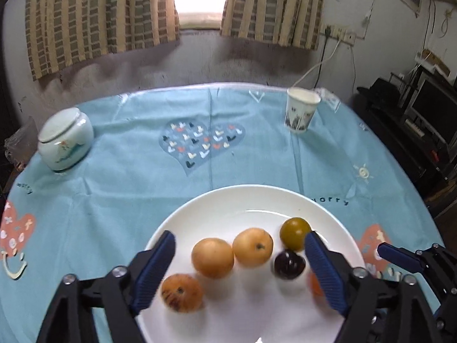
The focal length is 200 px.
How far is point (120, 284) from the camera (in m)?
0.06
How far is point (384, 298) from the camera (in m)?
0.06
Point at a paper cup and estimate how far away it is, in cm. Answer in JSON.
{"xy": [301, 100], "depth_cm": 34.3}
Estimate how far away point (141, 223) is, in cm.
23.3
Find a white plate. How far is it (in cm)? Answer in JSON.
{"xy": [261, 333], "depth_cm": 15.8}
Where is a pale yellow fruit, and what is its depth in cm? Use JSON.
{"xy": [252, 247], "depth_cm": 19.4}
